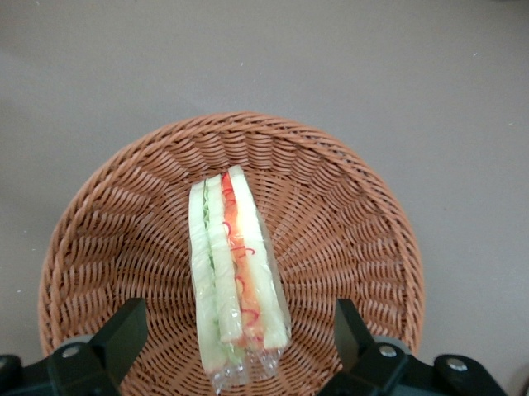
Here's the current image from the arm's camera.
Prompt: How much should the hand move in the plane normal to the approach direction to point right at the round reddish-brown woven wicker basket at (x=125, y=214)?
A: left by 0.106 metres / up by 0.024 metres
B: right by 0.106 metres / down by 0.024 metres
C: right by 0.106 metres / up by 0.024 metres
D: left by 0.106 metres / down by 0.024 metres
Response: A

Prompt: how far ahead along the gripper direction is the round reddish-brown woven wicker basket at (x=125, y=214)
A: 0.057 metres
B: 0.110 metres
Response: B

